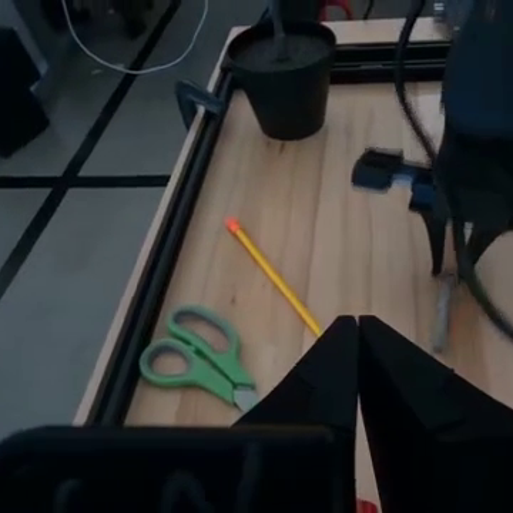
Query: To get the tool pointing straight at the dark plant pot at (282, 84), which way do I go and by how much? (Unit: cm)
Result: Left by 5.3 cm, up by 6.4 cm
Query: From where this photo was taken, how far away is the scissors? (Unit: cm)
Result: 35.9 cm
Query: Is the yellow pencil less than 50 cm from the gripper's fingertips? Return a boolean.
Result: True
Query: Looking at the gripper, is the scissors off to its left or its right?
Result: Left
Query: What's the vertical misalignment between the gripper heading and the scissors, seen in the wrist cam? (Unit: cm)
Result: Down by 14.9 cm
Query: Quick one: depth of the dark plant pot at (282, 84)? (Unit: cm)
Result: 48.6 cm
